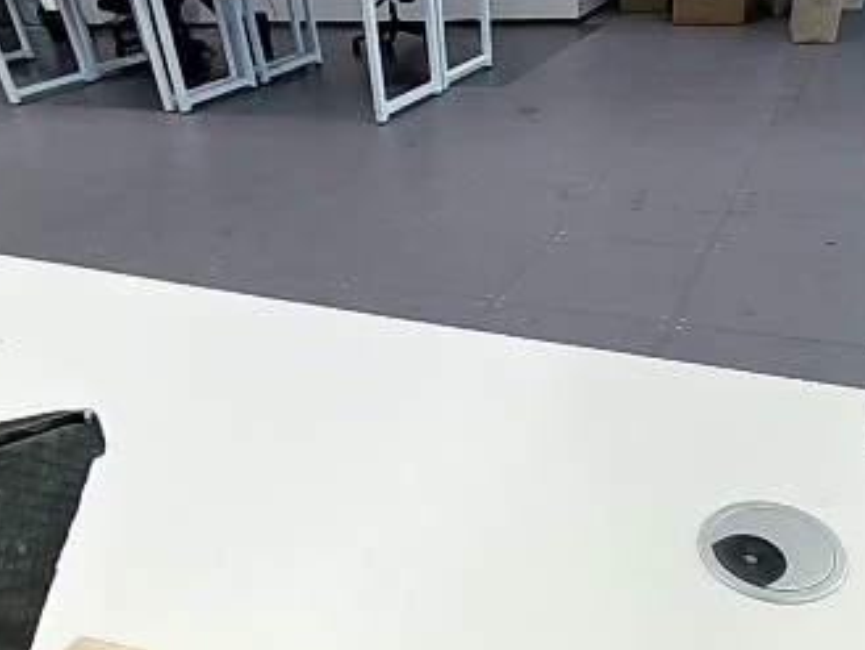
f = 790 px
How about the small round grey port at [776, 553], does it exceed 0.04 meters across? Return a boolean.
True

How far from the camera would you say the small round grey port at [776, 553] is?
0.326 meters.

